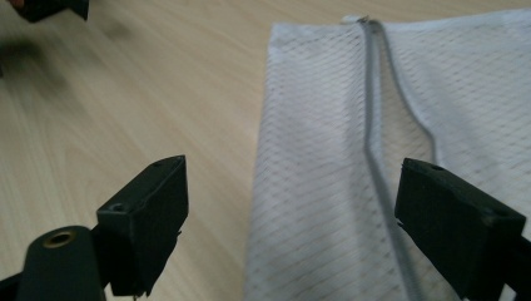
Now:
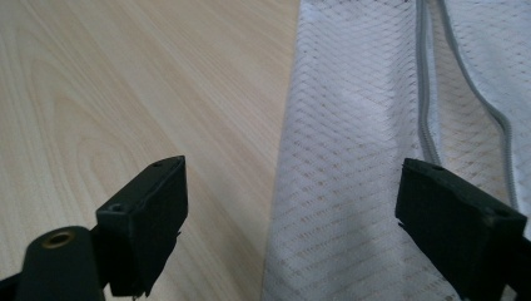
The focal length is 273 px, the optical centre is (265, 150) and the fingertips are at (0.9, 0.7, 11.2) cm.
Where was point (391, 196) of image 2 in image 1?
[348, 207]
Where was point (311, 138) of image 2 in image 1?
[279, 163]
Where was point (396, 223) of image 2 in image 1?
[353, 230]
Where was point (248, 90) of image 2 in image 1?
[226, 128]
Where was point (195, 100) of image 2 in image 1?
[183, 141]
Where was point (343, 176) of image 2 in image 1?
[306, 193]
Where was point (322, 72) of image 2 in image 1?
[288, 105]
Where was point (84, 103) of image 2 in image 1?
[90, 151]
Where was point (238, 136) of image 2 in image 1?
[219, 168]
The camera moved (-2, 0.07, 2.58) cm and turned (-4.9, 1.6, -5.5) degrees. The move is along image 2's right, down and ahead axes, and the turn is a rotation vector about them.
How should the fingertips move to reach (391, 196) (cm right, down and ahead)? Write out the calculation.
In image 1: (348, 207)
Lens distortion: small
With the camera's turn undone = (348, 207) rotated by (4.9, -1.6, 5.5) degrees = (334, 190)
Parallax in x = 334 − 391 = -57 px
Pixels from centre = 334 − 265 = 69 px
Depth = (focal length × move right − pixels from centre × move ahead) ÷ parallax = (273 × (-2) − 69 × 2.58) ÷ (-57) = (-546 − 178.02) ÷ (-57) = -724.02 ÷ (-57) = 12.7 cm
Right of the camera = (x − centre x) × depth ÷ focal length = (391 − 265) × 12.7 ÷ 273 = 5.9 cm
Down from the camera = (y − centre y) × depth ÷ focal length = (196 − 150) × 12.7 ÷ 273 = 2.1 cm
From the fingertips = (right, down, depth) − fingertips = (5.9, 2.1, 12.7) − (0.9, 0.7, 11.2) = (5.0, 1.4, 1.5) cm
Between the fingers? no
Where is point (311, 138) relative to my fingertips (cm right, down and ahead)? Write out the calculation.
In image 1: (279, 163)
Lens distortion: small
With the camera's turn undone = (279, 163) rotated by (4.9, -1.6, 5.5) degrees = (271, 141)
Parallax in x = 271 − 311 = -40 px
Pixels from centre = 271 − 265 = 6 px
Depth = (focal length × move right − pixels from centre × move ahead) ÷ parallax = (273 × (-2) − 6 × 2.58) ÷ (-40) = (-546 − 15.48) ÷ (-40) = -561.48 ÷ (-40) = 14.0 cm
Right of the camera = (x − centre x) × depth ÷ focal length = (311 − 265) × 14.0 ÷ 273 = 2.4 cm
Down from the camera = (y − centre y) × depth ÷ focal length = (138 − 150) × 14.0 ÷ 273 = -0.6 cm
From the fingertips = (right, down, depth) − fingertips = (2.4, -0.6, 14.0) − (0.9, 0.7, 11.2) = (1.5, -1.3, 2.8) cm
Between the fingers? no
